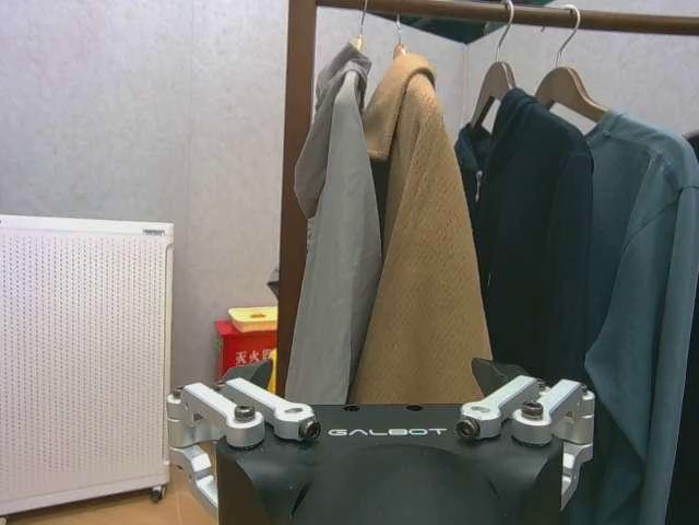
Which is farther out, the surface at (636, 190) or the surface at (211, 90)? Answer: the surface at (211, 90)
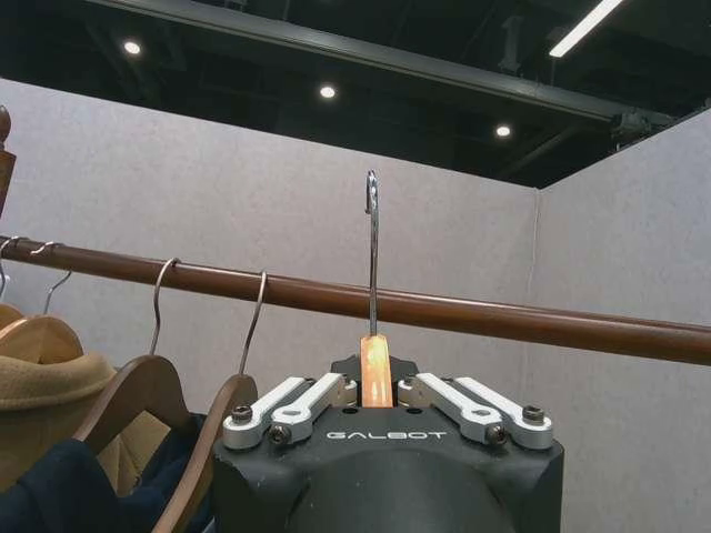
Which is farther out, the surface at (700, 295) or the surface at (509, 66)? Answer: the surface at (509, 66)
